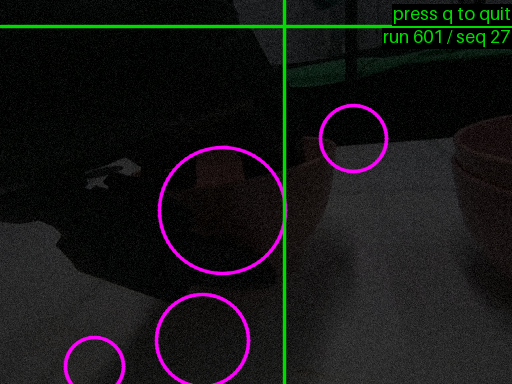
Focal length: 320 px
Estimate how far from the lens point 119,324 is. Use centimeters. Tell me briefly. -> Around 14.3cm.
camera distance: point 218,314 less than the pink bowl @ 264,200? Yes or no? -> No.
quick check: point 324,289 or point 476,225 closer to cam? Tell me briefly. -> Point 476,225 is in front.
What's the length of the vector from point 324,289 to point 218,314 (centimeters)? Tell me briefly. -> That's roughly 5.3cm.
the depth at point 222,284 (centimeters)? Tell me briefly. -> Somewhere near 9.7cm.
